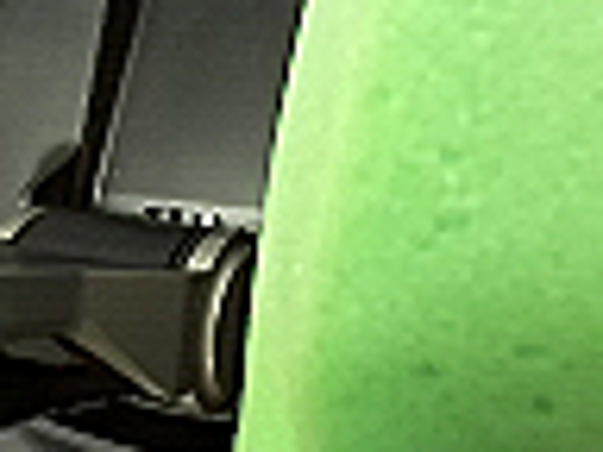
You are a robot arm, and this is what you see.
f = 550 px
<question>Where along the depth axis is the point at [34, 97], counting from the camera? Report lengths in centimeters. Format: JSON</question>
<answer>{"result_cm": 49.9}</answer>
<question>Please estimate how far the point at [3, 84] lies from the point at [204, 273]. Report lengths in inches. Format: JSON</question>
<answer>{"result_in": 12.7}</answer>
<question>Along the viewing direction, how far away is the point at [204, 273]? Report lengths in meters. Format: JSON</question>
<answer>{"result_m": 0.334}</answer>
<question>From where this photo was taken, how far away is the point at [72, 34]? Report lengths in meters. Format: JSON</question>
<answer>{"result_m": 0.497}</answer>
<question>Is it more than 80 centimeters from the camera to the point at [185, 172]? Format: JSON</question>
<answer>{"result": false}</answer>
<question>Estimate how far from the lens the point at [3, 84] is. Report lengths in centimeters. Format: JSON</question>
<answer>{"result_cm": 51.2}</answer>
